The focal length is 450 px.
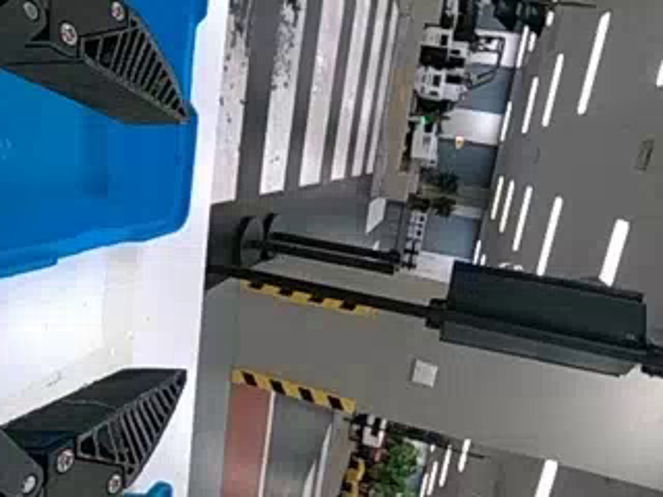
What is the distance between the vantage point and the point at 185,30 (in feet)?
1.355

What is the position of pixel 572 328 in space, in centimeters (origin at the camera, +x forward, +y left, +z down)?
(161.0, -88.8, 29.4)

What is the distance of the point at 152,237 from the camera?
0.411 metres

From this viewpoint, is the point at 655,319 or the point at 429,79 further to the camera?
the point at 429,79

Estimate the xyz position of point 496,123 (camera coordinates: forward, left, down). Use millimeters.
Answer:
(12357, -4622, -3524)

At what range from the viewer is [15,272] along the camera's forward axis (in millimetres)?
282

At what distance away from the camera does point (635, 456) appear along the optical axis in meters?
2.302

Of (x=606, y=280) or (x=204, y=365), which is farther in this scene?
(x=606, y=280)

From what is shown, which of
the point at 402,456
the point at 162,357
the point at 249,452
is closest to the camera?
the point at 162,357

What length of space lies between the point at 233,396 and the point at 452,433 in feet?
4.665

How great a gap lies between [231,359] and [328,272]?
2.654ft

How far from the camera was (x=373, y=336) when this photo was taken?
2561mm

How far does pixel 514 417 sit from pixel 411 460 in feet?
26.724

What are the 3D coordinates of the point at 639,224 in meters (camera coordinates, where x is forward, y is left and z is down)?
(3.630, -2.576, -0.201)

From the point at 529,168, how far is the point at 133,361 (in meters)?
8.783

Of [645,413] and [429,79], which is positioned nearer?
[645,413]

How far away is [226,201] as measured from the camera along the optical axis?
7.767 ft

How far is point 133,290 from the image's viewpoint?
20.53 inches

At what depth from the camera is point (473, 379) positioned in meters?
2.456

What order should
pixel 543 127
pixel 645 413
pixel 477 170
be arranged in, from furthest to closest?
1. pixel 477 170
2. pixel 543 127
3. pixel 645 413

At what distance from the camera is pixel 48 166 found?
0.376 m

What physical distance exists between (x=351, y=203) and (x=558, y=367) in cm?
352.4

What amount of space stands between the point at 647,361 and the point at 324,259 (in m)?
1.603
